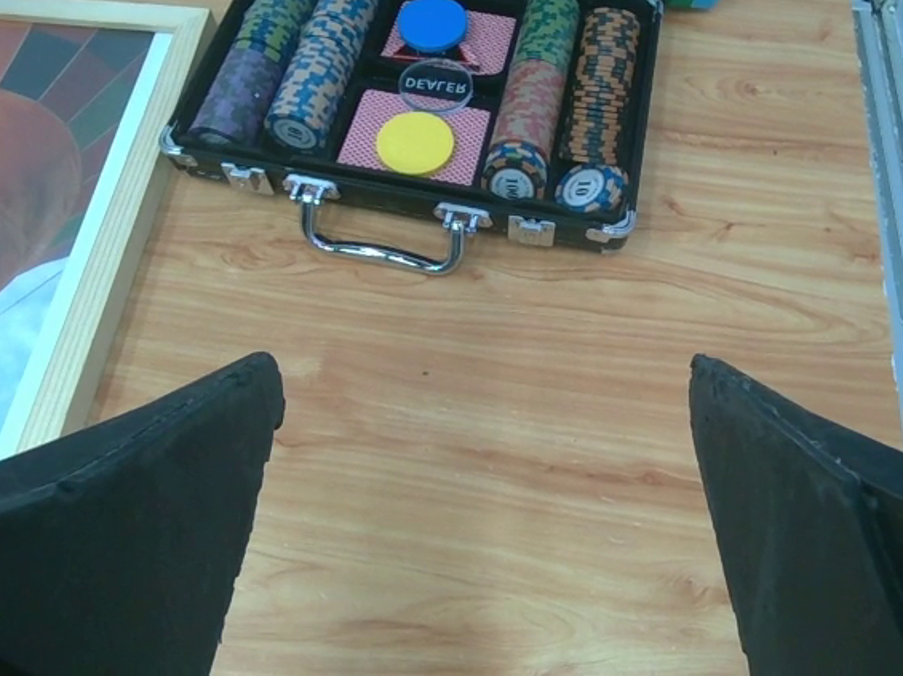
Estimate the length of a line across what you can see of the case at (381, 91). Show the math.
Physical size ≈ 30.6 cm
Edges: (184, 91), (649, 91)
Apparent size = 649 - 184 = 465 px
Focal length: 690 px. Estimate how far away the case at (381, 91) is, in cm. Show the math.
Distance from the camera = focal length · physical size / apparent size = 690 · 30.6 / 465 = 45.4 cm
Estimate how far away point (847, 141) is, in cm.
48.8
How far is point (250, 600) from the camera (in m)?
0.35
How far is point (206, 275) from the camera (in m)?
0.43
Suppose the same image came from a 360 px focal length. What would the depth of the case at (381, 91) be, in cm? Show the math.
Distance from the camera = focal length · physical size / apparent size = 360 · 30.6 / 465 = 23.7 cm
